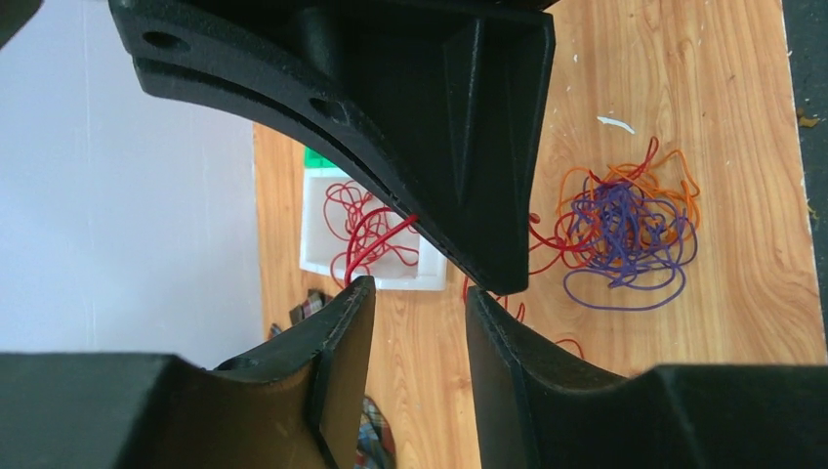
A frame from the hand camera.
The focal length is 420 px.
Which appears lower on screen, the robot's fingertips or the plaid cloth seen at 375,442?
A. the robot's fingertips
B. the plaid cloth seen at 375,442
B. the plaid cloth seen at 375,442

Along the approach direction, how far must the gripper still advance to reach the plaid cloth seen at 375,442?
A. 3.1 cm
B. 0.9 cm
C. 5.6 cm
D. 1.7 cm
C. 5.6 cm

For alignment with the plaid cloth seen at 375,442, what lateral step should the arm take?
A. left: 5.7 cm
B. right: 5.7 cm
A. left: 5.7 cm

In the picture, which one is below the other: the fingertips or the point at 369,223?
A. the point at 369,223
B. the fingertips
B. the fingertips

